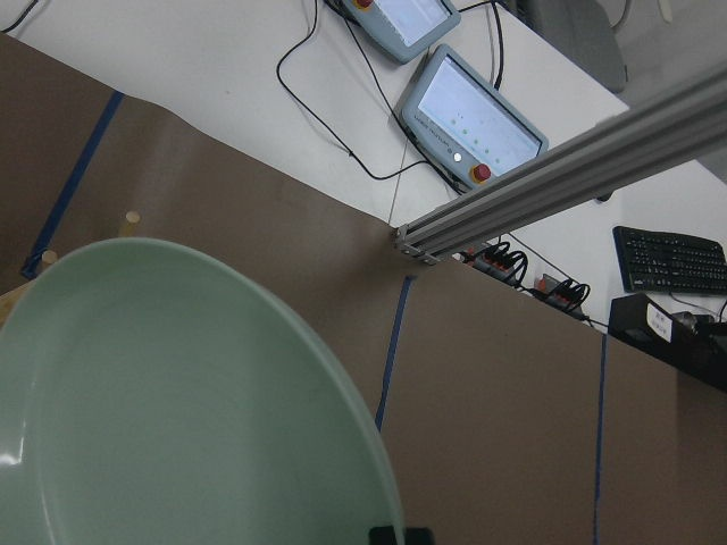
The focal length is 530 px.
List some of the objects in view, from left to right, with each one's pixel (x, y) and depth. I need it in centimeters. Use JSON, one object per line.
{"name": "blue tape strip", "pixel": [408, 281], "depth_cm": 69.8}
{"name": "black box", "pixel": [635, 320], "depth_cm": 101.5}
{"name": "black keyboard", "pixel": [649, 261], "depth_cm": 116.1}
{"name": "aluminum profile beam", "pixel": [688, 120], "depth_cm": 39.0}

